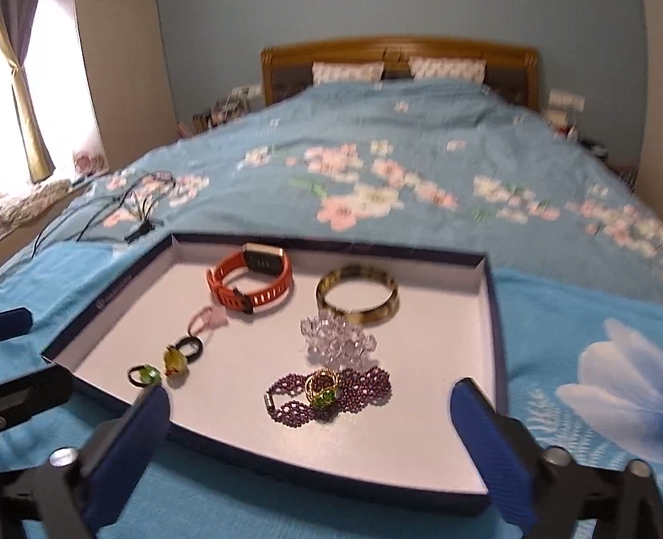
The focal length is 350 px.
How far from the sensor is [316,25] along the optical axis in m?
1.883

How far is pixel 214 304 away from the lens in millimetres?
268

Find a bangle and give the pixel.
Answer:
[357, 294]

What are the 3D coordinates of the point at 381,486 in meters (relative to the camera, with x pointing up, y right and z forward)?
(-0.085, 0.021, 0.117)

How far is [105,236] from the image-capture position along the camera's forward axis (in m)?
0.655

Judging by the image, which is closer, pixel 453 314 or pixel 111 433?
pixel 111 433

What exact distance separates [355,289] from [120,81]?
2.682 meters

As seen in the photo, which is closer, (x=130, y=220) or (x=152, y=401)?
(x=152, y=401)

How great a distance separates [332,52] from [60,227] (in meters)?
1.865

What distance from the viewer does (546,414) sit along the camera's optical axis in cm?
16.0

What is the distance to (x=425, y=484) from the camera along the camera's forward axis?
0.458 feet

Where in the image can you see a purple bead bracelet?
[329,399]

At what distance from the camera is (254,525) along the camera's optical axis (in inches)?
4.98

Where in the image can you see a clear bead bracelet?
(338,339)

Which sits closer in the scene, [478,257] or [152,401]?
[152,401]

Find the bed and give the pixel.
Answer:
(419, 154)

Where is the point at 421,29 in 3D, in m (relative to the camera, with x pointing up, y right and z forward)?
(1.483, 0.578, 1.711)

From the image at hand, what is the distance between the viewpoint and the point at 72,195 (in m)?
1.783

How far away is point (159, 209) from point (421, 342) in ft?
2.451

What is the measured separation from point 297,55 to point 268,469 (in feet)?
7.812

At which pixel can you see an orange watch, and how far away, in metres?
[250, 280], 0.292 metres

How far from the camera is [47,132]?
168.0 cm
